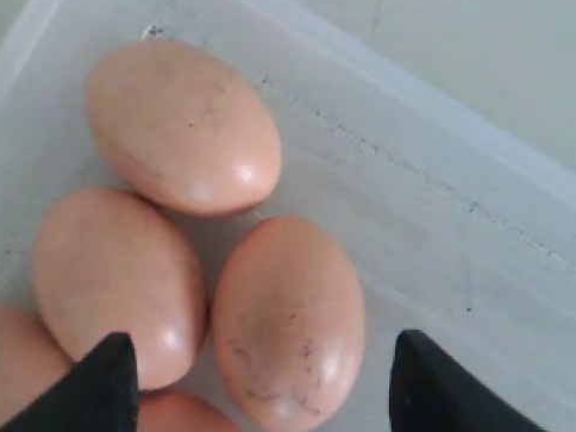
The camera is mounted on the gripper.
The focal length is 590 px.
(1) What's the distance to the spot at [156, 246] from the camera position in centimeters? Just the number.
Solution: 15.4
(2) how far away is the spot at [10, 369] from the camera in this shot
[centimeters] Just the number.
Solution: 15.0
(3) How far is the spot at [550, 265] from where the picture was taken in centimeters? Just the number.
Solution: 19.6
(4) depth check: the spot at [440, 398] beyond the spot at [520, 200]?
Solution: no
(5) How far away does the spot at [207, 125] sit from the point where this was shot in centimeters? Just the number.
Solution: 14.8
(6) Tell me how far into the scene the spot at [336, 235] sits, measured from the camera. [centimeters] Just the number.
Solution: 19.2
